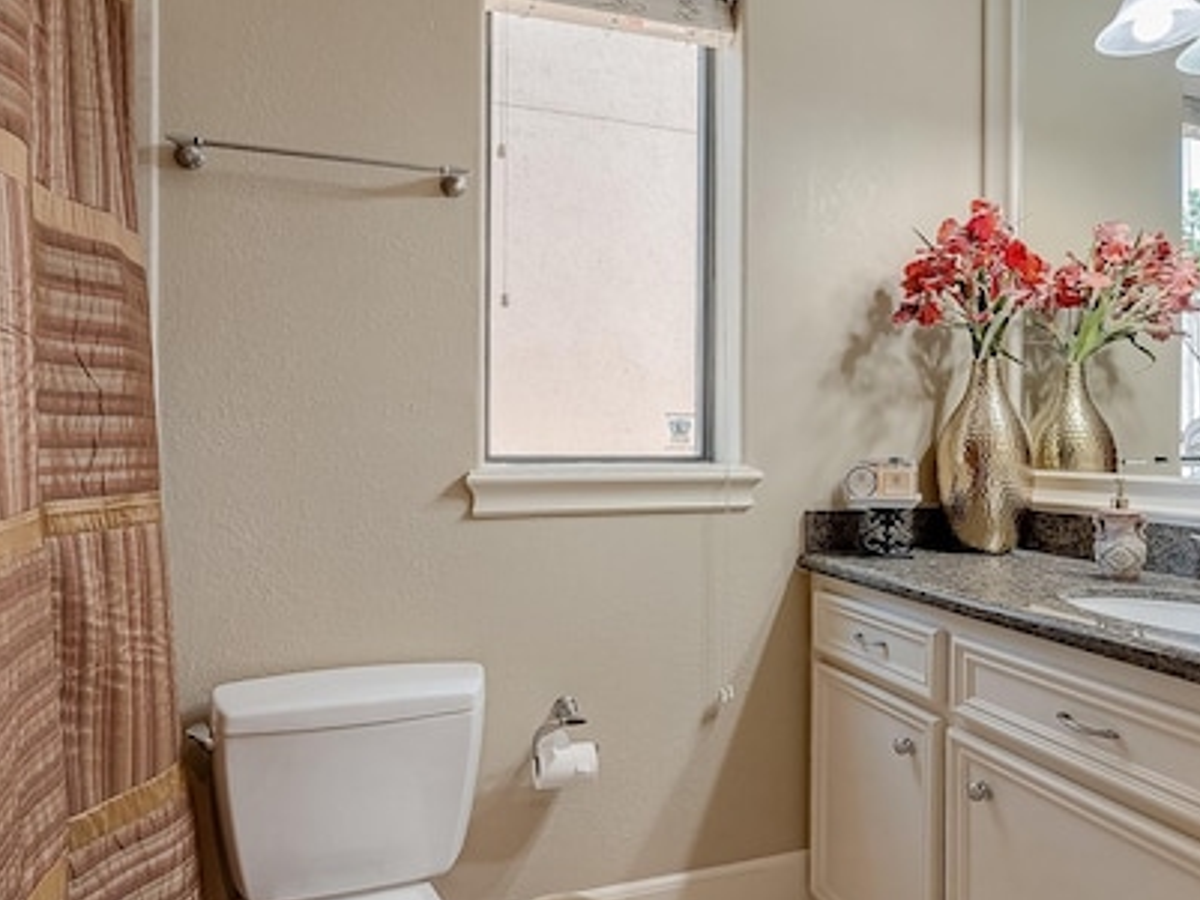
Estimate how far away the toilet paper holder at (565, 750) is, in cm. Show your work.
Edge pixels: (564, 695), (564, 786)
Real span: about 17.9 cm
Span in pixels = 786 - 695 = 91 px
Focal length: about 790 px
Distance = focal length * real span / span in pixels = 790 * 17.9 / 91 = 155.4 cm
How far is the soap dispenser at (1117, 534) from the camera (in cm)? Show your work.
Edge pixels: (1120, 476), (1120, 580)
Real span: about 20.3 cm
Span in pixels = 580 - 476 = 104 px
Distance = focal length * real span / span in pixels = 790 * 20.3 / 104 = 154.2 cm
